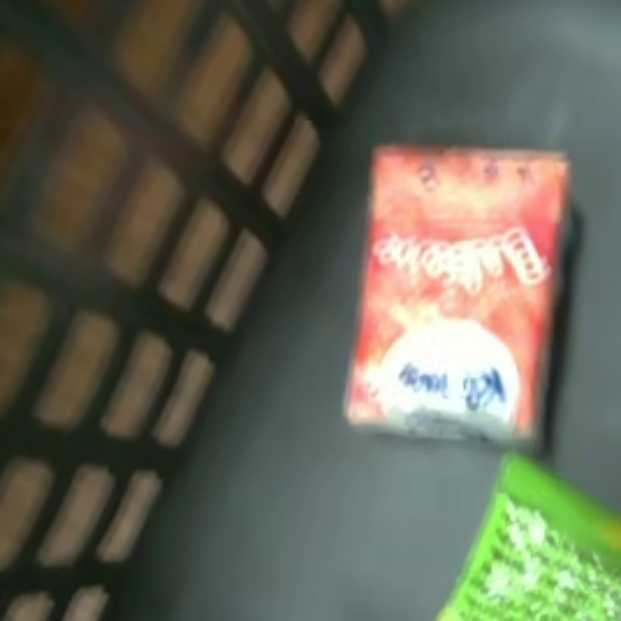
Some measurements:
**Question:** The red packet at pixel (469,202) — how wide is it in reality, in mm? Roughly is fine.
**Answer:** Probably around 50 millimeters.

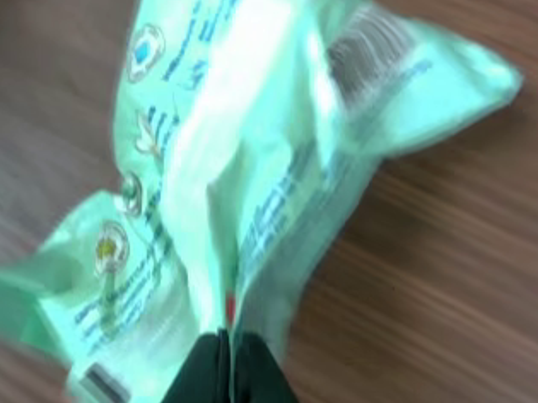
**Question:** The barcode at pixel (369,48) — how wide is it in reality, in mm? Roughly is fine.
**Answer:** Probably around 13 millimeters.

